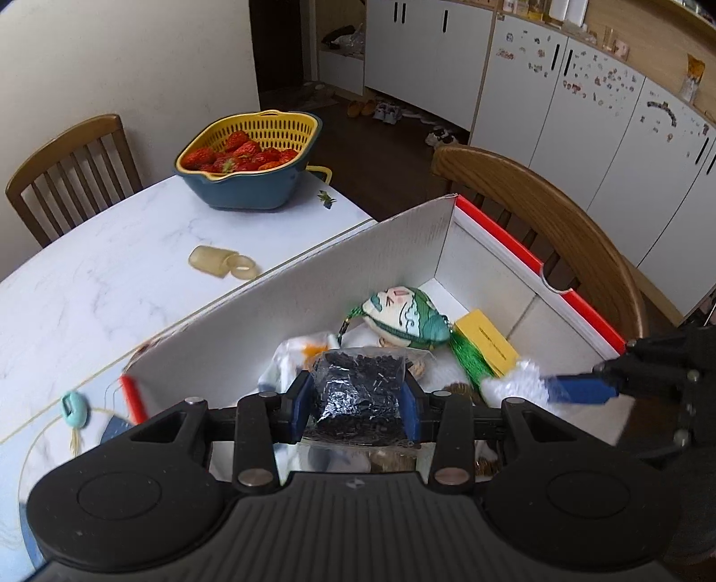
Estimate depth: the spot at pixel (411,244). 272 mm
Work out how far the spot at pixel (164,433) is from the camera's viewpoint. 77 mm
Camera distance of the spot at pixel (441,27)? 1433 mm
Guess how far the spot at pixel (273,108) is from the lens. 2286 mm
